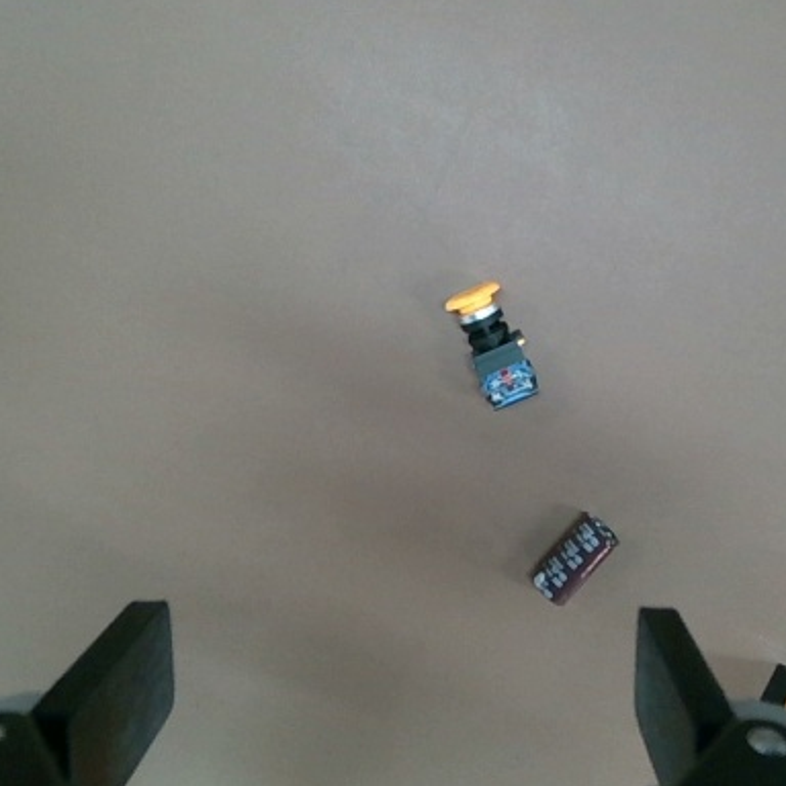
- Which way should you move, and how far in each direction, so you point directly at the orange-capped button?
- 3.4 cm right, 1.1 cm up
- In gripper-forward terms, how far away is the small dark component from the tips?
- ~36.6 cm
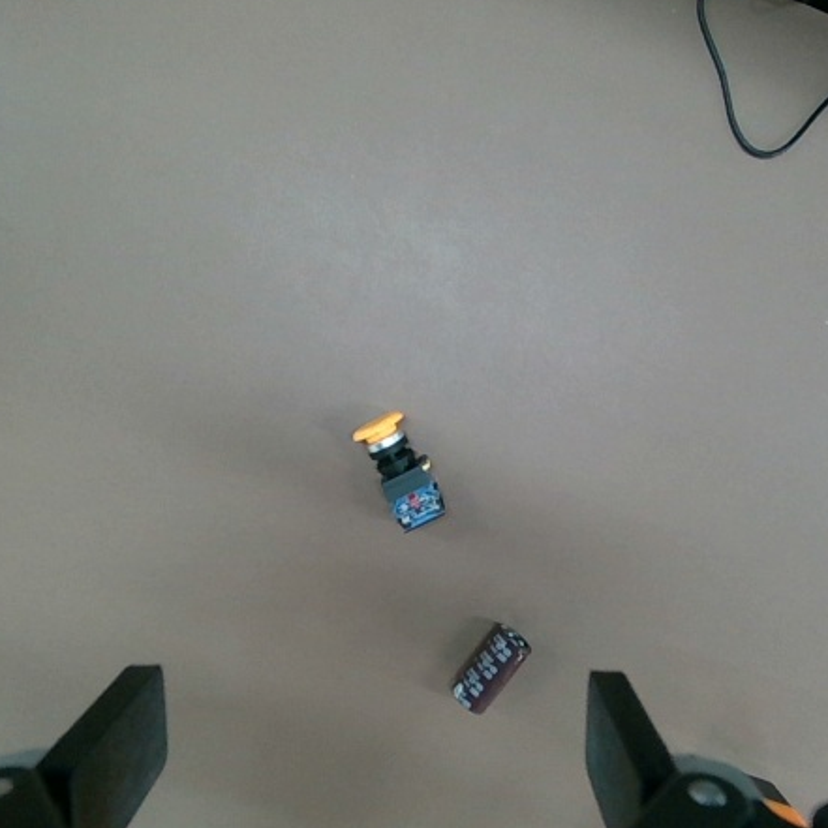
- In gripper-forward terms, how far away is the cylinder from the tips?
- ~34.3 cm
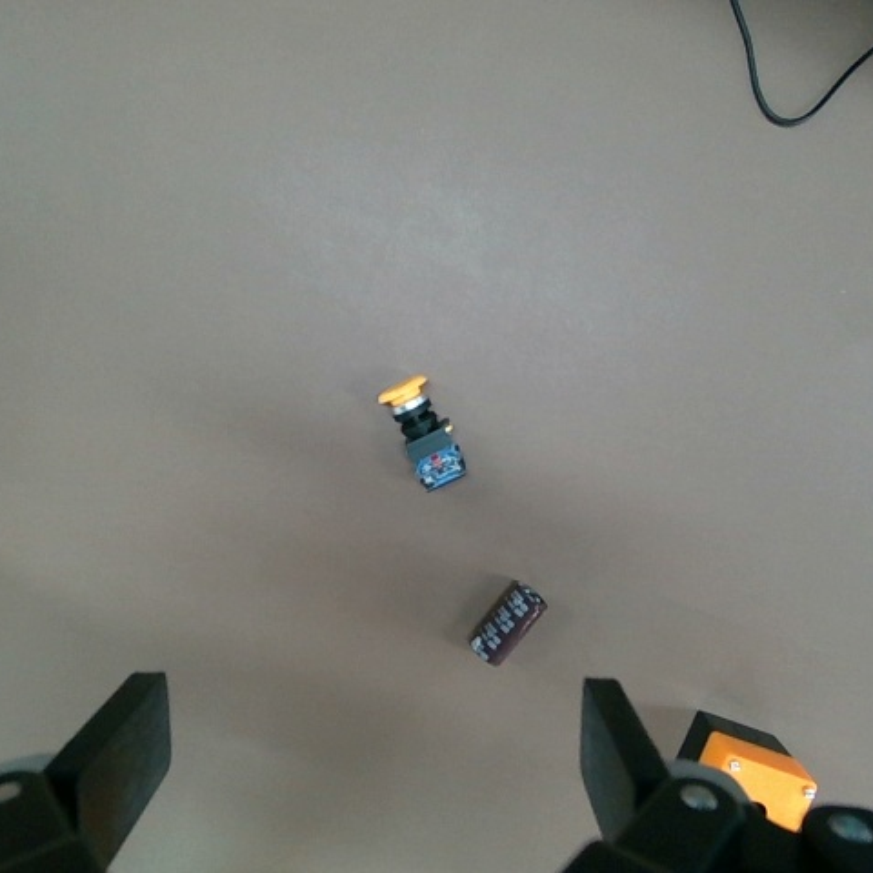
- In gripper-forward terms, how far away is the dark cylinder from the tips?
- ~35.6 cm
